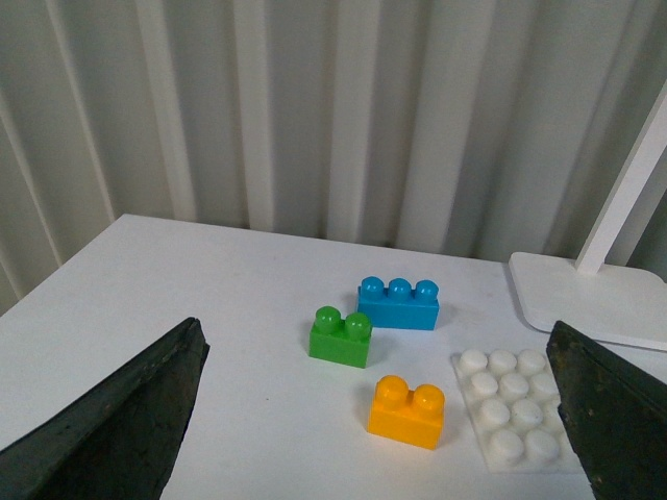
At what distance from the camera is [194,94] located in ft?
2.06

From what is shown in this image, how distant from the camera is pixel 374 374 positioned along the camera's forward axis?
0.45 m

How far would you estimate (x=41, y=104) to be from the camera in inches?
26.56

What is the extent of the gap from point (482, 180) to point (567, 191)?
124 mm

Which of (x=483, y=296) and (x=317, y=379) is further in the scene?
(x=483, y=296)

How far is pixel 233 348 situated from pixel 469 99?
17.39 inches

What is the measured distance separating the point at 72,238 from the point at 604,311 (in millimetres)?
929

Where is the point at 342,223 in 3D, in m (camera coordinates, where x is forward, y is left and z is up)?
(0.702, -0.017, 0.055)

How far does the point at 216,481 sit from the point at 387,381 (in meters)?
0.17

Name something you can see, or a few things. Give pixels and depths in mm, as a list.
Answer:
- yellow block (406,411): 363 mm

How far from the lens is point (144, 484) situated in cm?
7.6

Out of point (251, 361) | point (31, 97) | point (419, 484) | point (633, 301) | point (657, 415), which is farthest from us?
point (31, 97)

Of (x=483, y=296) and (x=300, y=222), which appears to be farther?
(x=300, y=222)

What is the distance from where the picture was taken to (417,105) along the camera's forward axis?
23.19 inches

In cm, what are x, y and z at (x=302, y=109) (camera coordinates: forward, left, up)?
(62.7, 4.4, 22.1)

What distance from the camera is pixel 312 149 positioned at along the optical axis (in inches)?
26.14

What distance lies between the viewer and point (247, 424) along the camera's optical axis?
1.275ft

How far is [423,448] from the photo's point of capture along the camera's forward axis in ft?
1.24
